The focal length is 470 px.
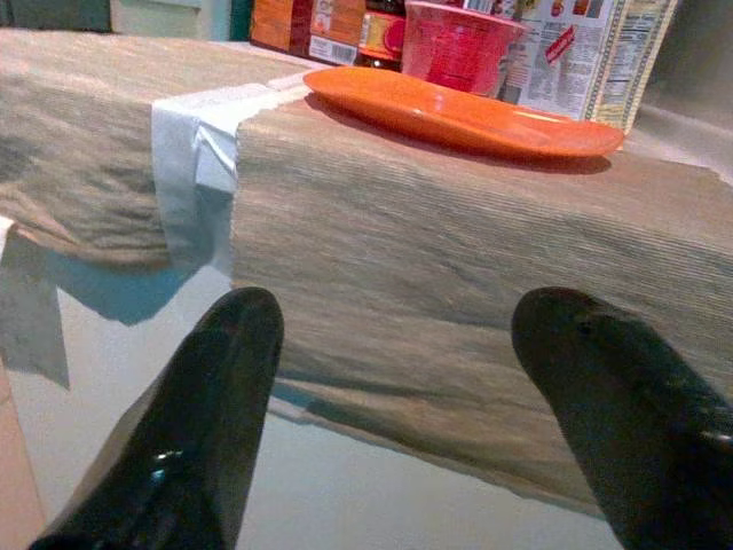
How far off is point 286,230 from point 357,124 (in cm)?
8.1

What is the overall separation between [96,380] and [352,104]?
0.937ft

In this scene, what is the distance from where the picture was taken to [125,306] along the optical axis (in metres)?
0.312

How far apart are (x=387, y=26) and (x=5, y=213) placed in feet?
1.425

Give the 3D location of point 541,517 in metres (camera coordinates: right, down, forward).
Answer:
(0.115, 0.164, 0.305)

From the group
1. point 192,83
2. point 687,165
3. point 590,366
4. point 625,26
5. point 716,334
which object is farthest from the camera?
point 625,26

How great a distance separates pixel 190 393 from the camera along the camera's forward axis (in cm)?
6.2

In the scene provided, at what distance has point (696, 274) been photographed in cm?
20.2

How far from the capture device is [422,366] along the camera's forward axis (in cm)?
25.4

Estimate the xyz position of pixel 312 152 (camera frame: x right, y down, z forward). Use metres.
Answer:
(-0.025, -0.054, 0.214)

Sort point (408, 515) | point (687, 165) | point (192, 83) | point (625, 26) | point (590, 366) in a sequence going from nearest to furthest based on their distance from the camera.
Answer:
point (590, 366) < point (192, 83) < point (408, 515) < point (687, 165) < point (625, 26)

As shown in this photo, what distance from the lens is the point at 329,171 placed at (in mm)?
214

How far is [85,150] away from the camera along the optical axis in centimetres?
23.0

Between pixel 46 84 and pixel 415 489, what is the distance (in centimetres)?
32.6

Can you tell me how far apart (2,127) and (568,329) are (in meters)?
0.284

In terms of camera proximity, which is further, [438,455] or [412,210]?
[438,455]

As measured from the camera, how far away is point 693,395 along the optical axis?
6.1 cm

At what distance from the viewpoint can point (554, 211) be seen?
20.7cm

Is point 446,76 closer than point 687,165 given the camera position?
No

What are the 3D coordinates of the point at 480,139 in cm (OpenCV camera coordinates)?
(5.9, -6.8, 24.0)

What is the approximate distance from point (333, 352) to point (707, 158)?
0.398 m

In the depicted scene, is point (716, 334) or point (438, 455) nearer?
point (716, 334)

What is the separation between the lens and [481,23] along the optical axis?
428mm
